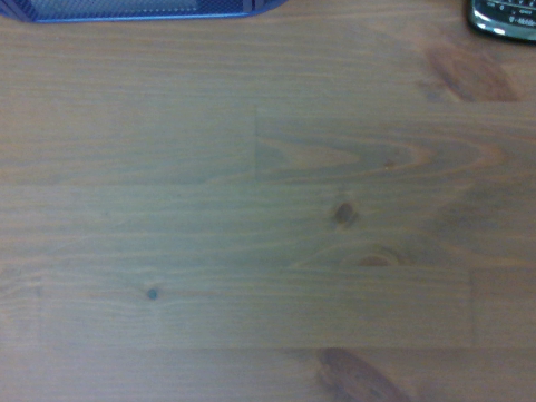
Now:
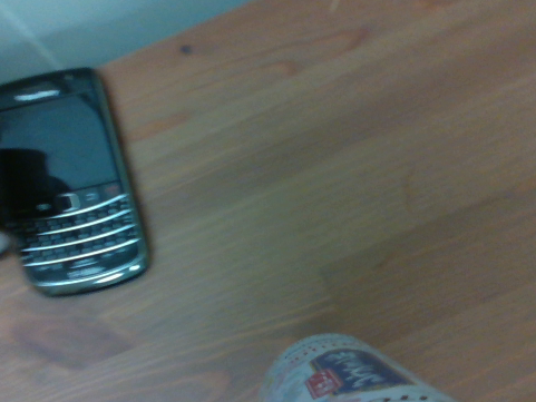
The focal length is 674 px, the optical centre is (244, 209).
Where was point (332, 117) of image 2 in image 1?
out of view
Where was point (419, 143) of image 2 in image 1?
out of view
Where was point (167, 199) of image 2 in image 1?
out of view
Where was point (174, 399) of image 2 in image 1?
[535, 154]
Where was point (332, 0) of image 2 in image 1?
out of view
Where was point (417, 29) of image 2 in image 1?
out of view
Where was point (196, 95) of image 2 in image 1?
out of view
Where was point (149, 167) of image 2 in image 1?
out of view
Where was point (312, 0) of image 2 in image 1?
out of view
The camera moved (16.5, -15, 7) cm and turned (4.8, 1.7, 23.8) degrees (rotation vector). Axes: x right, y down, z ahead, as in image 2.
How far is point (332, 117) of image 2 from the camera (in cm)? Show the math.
Same point in image 1: out of view, so can't triangulate
Depth by eye ≈ 32.5 cm
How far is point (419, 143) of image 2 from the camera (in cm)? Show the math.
Same point in image 1: out of view, so can't triangulate
Depth by eye ≈ 32.1 cm
